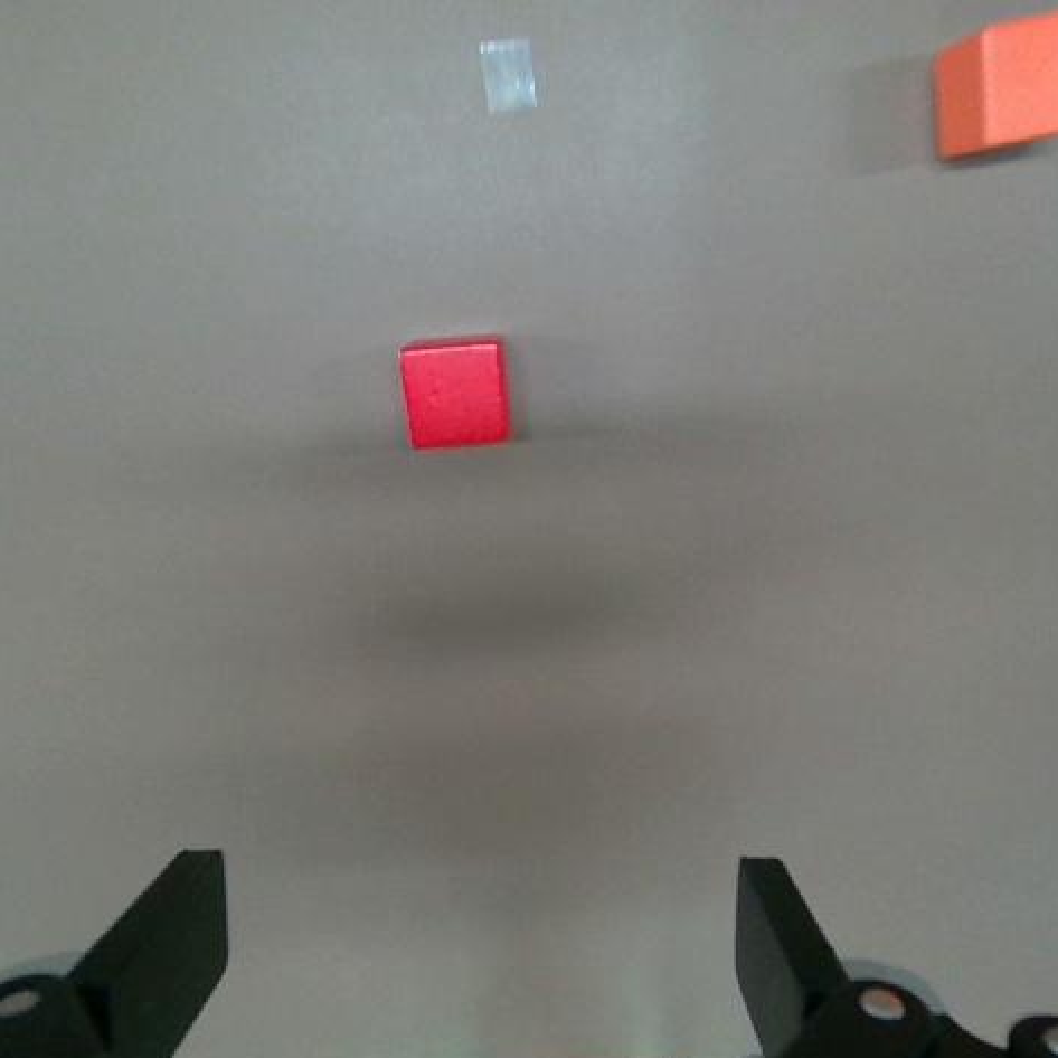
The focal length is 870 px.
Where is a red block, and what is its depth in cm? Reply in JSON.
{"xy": [455, 385], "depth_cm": 42.2}
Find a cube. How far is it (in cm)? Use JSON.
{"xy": [1016, 83], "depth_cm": 38.9}
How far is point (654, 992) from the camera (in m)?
0.60
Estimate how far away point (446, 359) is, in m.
0.42
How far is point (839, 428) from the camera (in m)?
0.48
